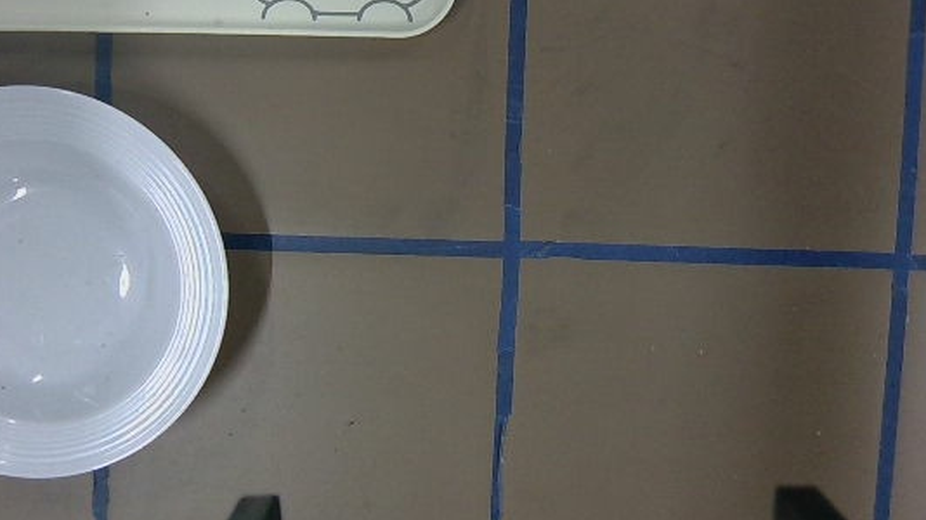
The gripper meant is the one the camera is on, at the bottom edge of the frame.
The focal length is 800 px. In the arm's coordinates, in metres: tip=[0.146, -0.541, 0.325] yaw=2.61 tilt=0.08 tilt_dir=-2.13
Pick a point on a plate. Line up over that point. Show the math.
Plate: at (52, 281)
Going straight down, the gripper lands at: (484, 307)
Gap right in the picture ≈ -0.257 m
Gap up in the picture ≈ 0.019 m
Picture right, in the arm's axes = (cos(yaw), sin(yaw)) = (cos(2.61), sin(2.61)) = (-0.862, 0.507)
Picture up, in the arm's axes = (-sin(yaw), cos(yaw)) = (-0.507, -0.862)
Move = gap right × picture right + gap up × picture up = -0.257 × (-0.862, 0.507) + 0.019 × (-0.507, -0.862) = (0.212, -0.147) m
Goal = tip + move = (0.146, -0.541) + (0.212, -0.147) = (0.358, -0.688) m
Length of the move = √(0.212² + (-0.147)²) = 0.258 m
Lined up before the move (within 0.02 m)? 0.258 ≥ 0.02, so no
